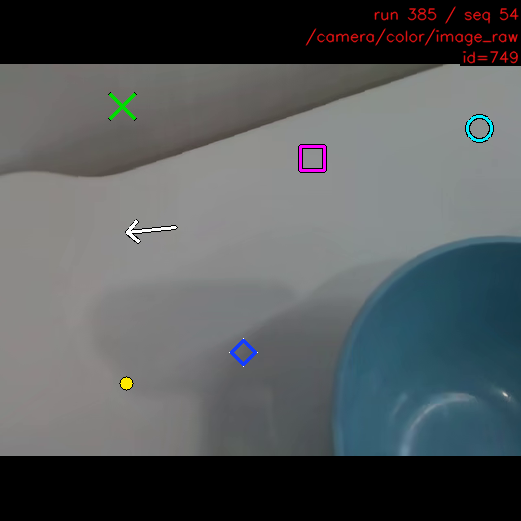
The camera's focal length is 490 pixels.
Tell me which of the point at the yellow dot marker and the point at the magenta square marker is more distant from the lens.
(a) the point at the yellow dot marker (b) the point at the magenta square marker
(b) the point at the magenta square marker
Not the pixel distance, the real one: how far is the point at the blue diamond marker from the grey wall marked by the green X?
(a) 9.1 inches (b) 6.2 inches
(b) 6.2 inches
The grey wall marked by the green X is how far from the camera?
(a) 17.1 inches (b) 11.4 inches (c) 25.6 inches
(b) 11.4 inches
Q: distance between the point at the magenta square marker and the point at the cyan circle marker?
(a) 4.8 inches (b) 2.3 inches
(a) 4.8 inches
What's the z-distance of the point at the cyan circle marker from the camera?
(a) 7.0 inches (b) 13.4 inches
(b) 13.4 inches
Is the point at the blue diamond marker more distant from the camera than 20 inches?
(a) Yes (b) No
(b) No
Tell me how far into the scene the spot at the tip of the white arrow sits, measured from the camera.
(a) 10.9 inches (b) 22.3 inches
(a) 10.9 inches
